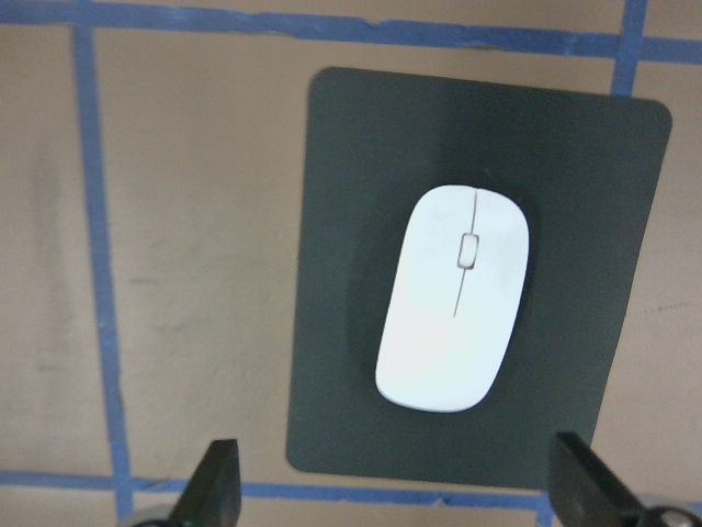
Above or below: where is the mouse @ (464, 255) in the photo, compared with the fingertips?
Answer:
Above.
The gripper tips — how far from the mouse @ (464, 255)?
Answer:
10.8 centimeters.
